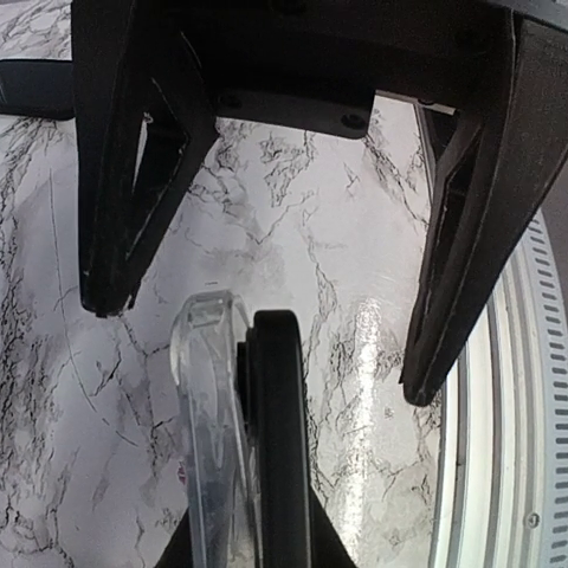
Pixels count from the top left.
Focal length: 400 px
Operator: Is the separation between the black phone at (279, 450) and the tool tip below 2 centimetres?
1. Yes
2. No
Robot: 2
